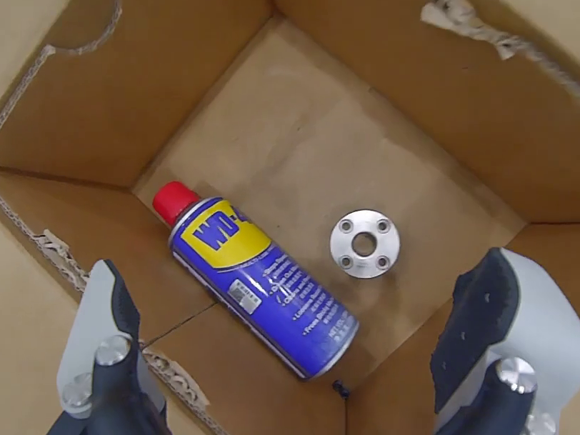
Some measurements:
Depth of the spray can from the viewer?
256 millimetres

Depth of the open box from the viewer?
237 millimetres

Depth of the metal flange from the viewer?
292 millimetres

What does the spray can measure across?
60 millimetres

